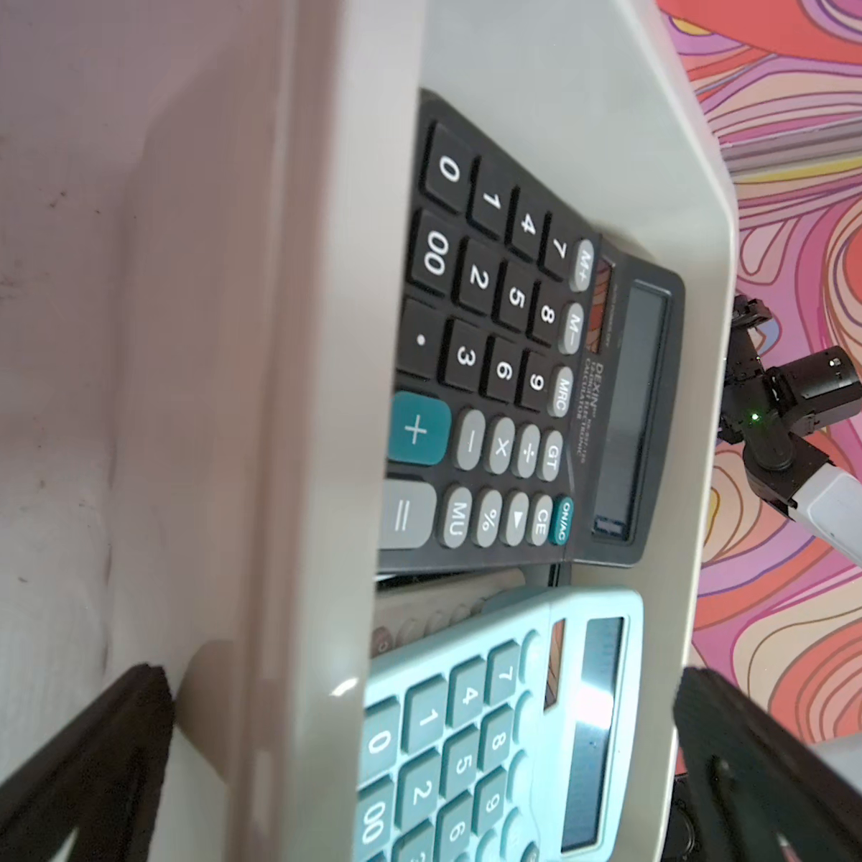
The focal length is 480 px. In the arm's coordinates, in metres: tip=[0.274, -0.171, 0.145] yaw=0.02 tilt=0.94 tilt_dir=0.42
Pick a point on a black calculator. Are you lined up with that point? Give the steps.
Black calculator: at (540, 321)
Going straight down, the gripper lands at: (167, 538)
Gap right in the image ≈ 0.075 m
Gap up in the image ≈ 0.072 m
Image right, in the arm's axes = (cos(yaw), sin(yaw)) = (cos(0.02), sin(0.02)) = (1.000, 0.020)
Image up, in the arm's axes = (-sin(yaw), cos(yaw)) = (-0.020, 1.000)
Move = gap right × image right + gap up × image up = 0.075 × (1.000, 0.020) + 0.072 × (-0.020, 1.000) = (0.074, 0.073) m
Target = tip + move = (0.274, -0.171) + (0.074, 0.073) = (0.348, -0.098) m
Distance to move = √(0.074² + 0.073²) = 0.104 m
Lined up (within 0.02 m)? 0.104 ≥ 0.02, so no
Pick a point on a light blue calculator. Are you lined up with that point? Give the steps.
Light blue calculator: at (501, 707)
Going straight down, the gripper lands at: (167, 538)
Gap right in the image ≈ 0.063 m
Gap up in the image ≈ -0.053 m
Image right, in the arm's axes = (cos(yaw), sin(yaw)) = (cos(0.02), sin(0.02)) = (1.000, 0.020)
Image up, in the arm's axes = (-sin(yaw), cos(yaw)) = (-0.020, 1.000)
Move = gap right × image right + gap up × image up = 0.063 × (1.000, 0.020) + (-0.053) × (-0.020, 1.000) = (0.064, -0.052) m
Target = tip + move = (0.274, -0.171) + (0.064, -0.052) = (0.338, -0.223) m
Distance to move = √(0.064² + (-0.052)²) = 0.082 m
Lined up (within 0.02 m)? 0.082 ≥ 0.02, so no
